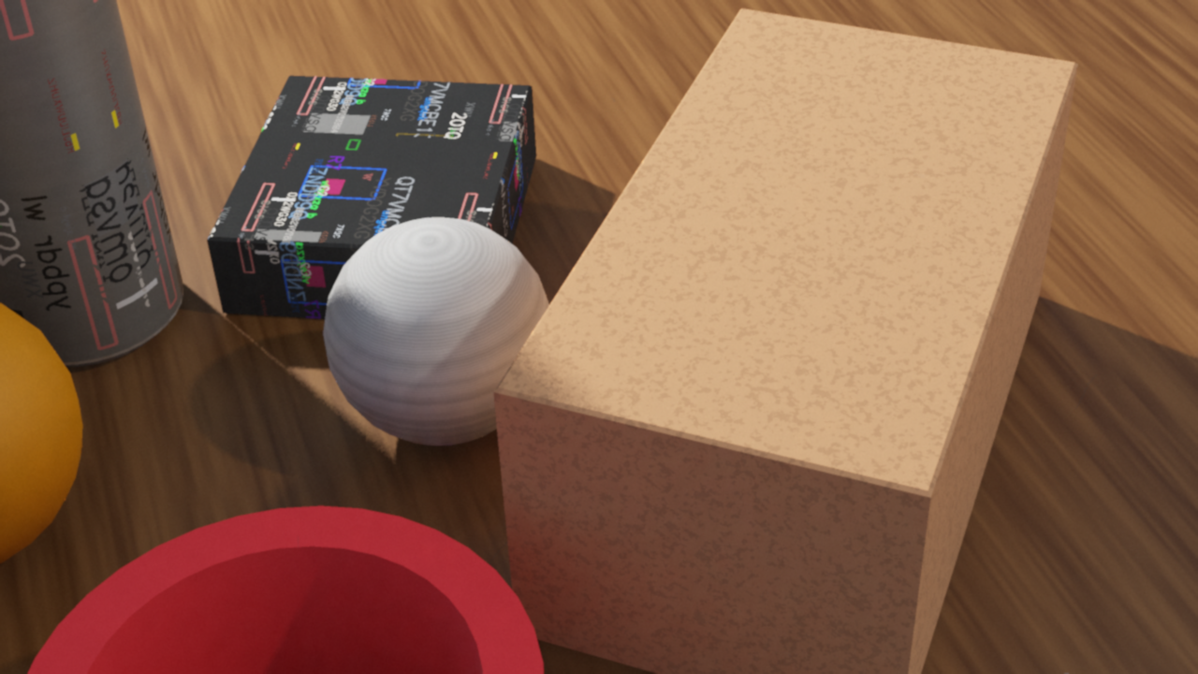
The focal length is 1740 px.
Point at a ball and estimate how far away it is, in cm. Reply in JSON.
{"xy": [430, 328], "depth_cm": 40.5}
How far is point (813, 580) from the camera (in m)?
0.346
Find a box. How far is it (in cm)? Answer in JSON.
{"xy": [785, 357], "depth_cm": 35.1}
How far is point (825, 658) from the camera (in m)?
0.360
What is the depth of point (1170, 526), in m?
0.414
